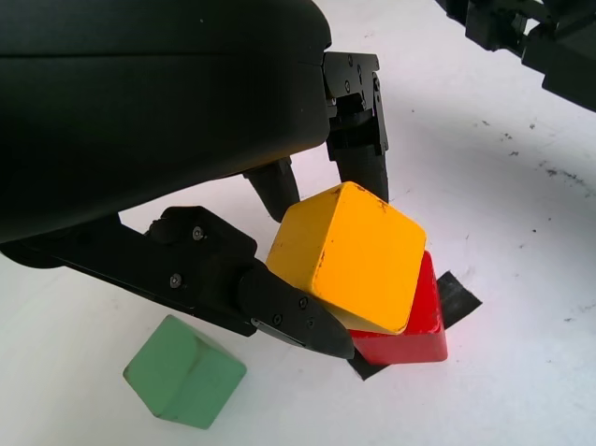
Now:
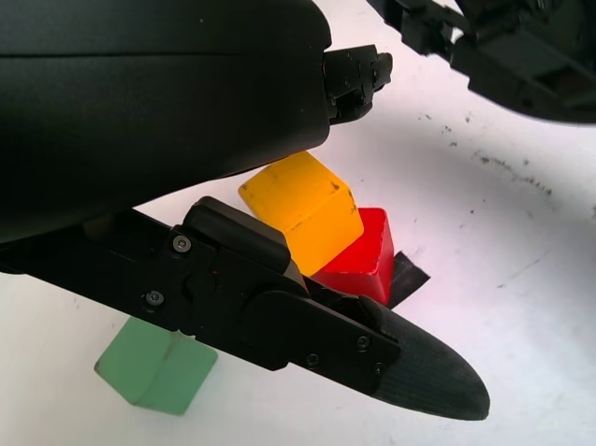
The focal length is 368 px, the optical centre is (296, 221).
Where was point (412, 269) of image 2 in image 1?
[461, 292]
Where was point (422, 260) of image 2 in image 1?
[473, 282]
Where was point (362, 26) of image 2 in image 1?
[414, 27]
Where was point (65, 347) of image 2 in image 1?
[101, 347]
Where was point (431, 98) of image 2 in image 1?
[490, 103]
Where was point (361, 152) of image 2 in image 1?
[408, 161]
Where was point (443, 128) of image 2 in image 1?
[502, 136]
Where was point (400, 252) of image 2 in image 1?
[448, 272]
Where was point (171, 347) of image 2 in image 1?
[198, 359]
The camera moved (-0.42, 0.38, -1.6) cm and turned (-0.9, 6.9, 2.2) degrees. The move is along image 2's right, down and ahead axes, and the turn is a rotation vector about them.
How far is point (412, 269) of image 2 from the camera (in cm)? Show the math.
Same point in image 1: (461, 292)
Lens distortion: small
Without the rotation = (461, 292) rotated by (0.9, -6.9, -2.2) degrees = (412, 278)
Parallax in y = 278 - 269 = 9 px, too small to triangulate
Estimated depth ~ 26.2 cm
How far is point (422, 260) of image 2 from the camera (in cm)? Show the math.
Same point in image 1: (473, 282)
Lens distortion: small
Without the rotation = (473, 282) rotated by (0.9, -6.9, -2.2) degrees = (423, 268)
Parallax in y = 268 - 260 = 8 px, too small to triangulate
Estimated depth ~ 26.3 cm
